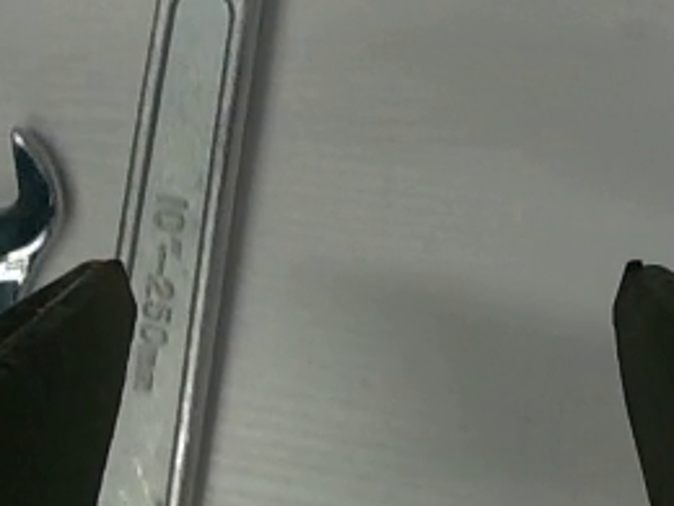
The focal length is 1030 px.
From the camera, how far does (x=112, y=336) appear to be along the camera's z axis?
14.7 centimetres

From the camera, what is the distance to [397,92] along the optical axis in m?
0.206

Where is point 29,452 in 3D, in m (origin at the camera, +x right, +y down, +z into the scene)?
(-0.033, 0.021, 0.113)

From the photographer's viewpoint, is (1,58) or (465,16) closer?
(465,16)

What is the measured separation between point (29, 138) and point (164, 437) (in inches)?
2.83

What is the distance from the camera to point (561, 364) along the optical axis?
8.35 inches

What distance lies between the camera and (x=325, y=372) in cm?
22.3

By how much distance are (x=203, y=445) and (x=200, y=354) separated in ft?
0.073

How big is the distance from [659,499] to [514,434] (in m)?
0.088

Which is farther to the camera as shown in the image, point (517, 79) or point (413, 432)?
point (413, 432)

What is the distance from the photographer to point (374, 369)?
221 millimetres

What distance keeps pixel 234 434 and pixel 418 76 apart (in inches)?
3.49

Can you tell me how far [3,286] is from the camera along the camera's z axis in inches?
9.15

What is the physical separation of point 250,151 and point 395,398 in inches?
2.38

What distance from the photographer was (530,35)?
0.198m

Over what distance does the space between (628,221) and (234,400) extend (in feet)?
0.305

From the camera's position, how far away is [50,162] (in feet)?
0.736

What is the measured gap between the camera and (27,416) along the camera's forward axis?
0.368 ft

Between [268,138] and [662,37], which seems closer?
[662,37]

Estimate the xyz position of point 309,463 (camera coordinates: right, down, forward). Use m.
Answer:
(-0.006, 0.045, 0.229)

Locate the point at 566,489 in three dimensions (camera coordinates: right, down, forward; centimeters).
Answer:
(4.8, 4.9, 21.8)
